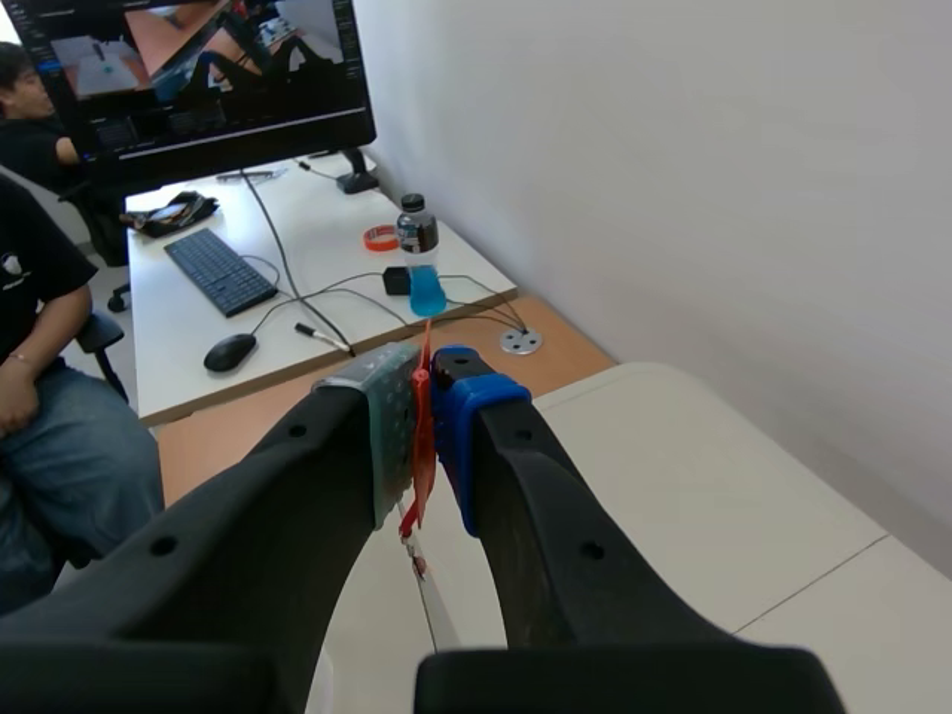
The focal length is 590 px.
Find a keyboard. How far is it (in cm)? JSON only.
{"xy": [213, 267], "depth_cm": 125.2}
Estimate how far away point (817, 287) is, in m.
0.583
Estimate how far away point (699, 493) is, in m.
0.487
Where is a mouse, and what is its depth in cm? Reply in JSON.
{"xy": [229, 353], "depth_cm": 99.4}
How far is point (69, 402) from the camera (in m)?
1.153
